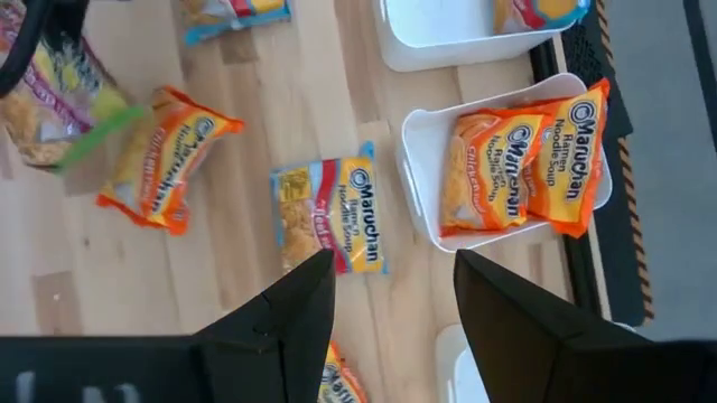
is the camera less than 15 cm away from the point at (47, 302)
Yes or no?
No.

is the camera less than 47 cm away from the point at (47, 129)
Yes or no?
Yes.

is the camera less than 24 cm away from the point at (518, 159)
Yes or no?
No.

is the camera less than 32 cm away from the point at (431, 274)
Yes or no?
No.

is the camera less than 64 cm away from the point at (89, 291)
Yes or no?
Yes.

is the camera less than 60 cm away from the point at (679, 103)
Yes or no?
No.

